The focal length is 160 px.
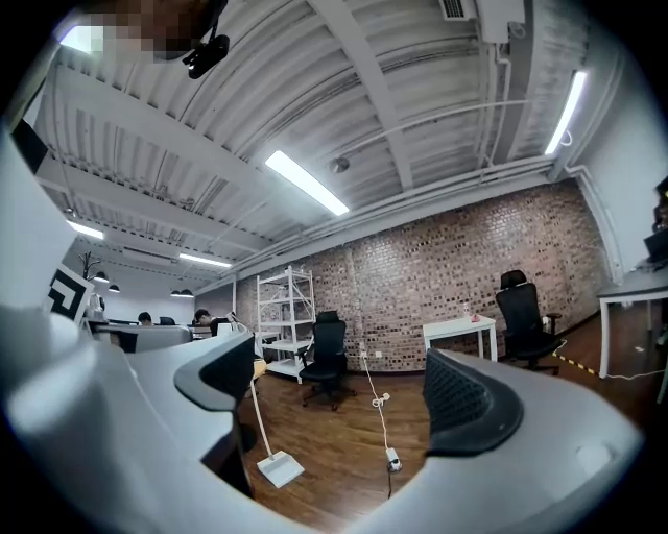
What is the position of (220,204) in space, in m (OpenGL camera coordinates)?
(-1.902, 0.939, -2.132)

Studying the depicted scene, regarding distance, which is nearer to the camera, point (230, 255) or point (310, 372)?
point (310, 372)

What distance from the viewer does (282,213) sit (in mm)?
2683

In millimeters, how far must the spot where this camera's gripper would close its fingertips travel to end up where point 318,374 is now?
1849

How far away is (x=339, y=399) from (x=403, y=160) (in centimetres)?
294.8

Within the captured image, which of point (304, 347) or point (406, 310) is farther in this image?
point (304, 347)

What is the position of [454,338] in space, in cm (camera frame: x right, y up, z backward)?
(158.5, -103.2, -171.6)

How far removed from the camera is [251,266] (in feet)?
13.88

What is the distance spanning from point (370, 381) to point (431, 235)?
2.34 meters

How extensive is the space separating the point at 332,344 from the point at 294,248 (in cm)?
225.9

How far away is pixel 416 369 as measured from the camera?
1.85 m

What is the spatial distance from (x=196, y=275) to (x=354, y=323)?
5.65 m

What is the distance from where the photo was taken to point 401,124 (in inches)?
51.49

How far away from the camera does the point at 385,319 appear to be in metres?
2.25

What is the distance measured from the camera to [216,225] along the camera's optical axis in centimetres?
246.8

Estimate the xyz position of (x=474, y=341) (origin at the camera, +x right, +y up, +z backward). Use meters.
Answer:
(1.823, -1.057, -1.565)

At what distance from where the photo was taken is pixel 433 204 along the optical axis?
2.16 m

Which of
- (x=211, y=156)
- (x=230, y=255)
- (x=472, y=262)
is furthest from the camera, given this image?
(x=230, y=255)

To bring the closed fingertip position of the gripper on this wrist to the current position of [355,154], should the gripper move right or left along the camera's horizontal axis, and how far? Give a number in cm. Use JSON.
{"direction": "right", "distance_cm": 22.8}

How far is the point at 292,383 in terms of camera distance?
6.839 ft

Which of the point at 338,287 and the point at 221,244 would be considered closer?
the point at 338,287

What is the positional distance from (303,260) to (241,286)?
2.51 m

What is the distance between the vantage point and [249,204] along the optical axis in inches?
90.84

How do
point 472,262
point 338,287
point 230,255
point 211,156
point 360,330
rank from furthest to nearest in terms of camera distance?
point 230,255, point 338,287, point 360,330, point 472,262, point 211,156

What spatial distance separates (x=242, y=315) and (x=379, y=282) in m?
3.96

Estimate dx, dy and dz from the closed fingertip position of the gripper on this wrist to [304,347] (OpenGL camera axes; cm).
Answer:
(-57.1, -143.5, -239.7)

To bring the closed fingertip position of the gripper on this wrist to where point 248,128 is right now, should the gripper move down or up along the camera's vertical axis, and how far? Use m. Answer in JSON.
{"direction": "up", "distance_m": 1.403}
